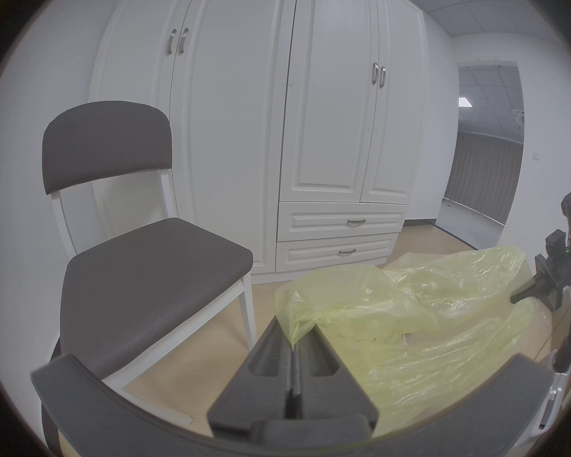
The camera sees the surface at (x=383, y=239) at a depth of 908 mm.
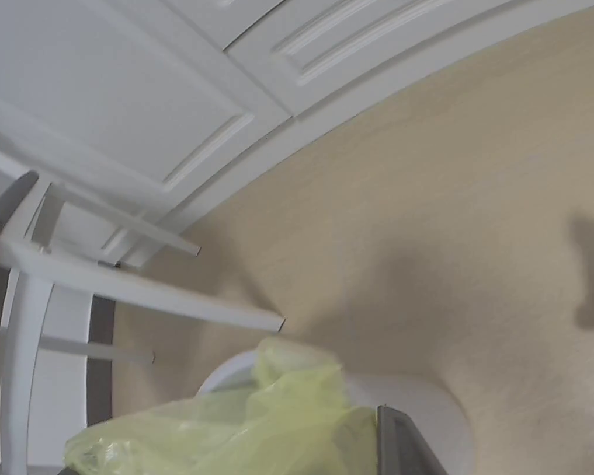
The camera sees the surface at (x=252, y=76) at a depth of 487 mm.
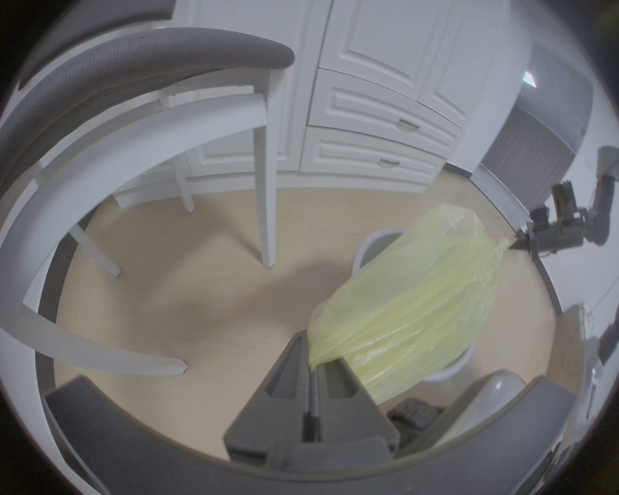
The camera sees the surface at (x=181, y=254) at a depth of 418 mm.
